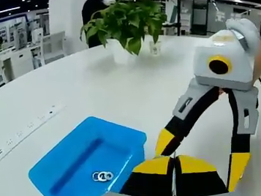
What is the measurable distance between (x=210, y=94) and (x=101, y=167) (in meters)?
0.206

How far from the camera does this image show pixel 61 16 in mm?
2706

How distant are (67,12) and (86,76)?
2.752 metres

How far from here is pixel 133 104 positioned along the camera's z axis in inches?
16.13

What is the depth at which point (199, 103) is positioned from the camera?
0.617 feet

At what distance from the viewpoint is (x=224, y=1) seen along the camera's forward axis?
3.952m

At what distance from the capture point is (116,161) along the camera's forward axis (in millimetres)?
249

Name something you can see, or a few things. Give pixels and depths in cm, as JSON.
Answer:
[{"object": "potted plant", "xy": [129, 20], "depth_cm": 54.8}]

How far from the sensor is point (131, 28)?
0.588 metres

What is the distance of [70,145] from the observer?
241 mm

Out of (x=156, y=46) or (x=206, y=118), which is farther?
(x=156, y=46)

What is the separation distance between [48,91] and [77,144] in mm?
363

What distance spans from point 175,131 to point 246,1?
6.231 meters

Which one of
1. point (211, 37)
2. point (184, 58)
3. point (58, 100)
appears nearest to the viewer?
point (211, 37)

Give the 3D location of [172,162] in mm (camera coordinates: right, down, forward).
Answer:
(29, 49, 106)

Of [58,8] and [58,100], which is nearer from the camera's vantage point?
[58,100]

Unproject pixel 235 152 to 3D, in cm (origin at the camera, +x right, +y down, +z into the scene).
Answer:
(10.5, 6.1, 12.7)

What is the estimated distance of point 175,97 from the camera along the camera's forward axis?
418mm
